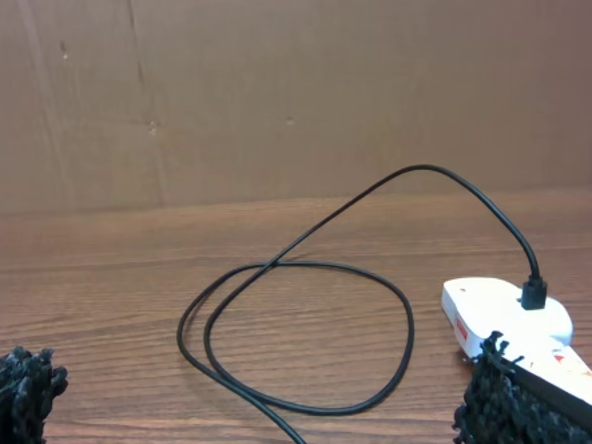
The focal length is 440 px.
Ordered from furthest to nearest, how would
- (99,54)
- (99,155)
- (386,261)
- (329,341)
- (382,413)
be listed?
(99,155) → (99,54) → (386,261) → (329,341) → (382,413)

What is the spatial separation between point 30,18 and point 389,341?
22.60 inches

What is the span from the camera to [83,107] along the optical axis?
0.57m

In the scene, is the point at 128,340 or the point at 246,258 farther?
the point at 246,258

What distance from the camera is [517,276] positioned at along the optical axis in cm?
44.8

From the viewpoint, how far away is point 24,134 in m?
0.59

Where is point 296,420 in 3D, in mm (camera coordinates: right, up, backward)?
(-1, -138, -304)

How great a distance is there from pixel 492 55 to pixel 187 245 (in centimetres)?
45.4

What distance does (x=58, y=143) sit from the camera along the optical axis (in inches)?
23.47

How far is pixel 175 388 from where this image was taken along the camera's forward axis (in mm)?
329

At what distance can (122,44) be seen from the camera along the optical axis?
1.785 ft

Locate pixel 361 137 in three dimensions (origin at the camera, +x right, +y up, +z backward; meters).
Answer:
(0.089, 0.118, -0.608)

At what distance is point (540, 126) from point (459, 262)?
0.887ft

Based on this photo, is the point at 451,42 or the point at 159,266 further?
the point at 451,42

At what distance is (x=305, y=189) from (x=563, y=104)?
0.36 meters

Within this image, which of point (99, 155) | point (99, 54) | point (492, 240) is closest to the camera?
point (492, 240)

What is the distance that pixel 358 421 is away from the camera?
0.30 metres

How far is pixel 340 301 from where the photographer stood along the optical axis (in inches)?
16.58

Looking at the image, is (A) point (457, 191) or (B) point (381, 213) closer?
(B) point (381, 213)

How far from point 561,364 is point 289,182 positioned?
42.3cm

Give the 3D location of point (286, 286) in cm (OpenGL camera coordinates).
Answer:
(-1.0, -6.6, -44.4)

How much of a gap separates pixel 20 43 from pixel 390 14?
479 mm

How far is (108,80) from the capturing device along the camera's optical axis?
56.2cm
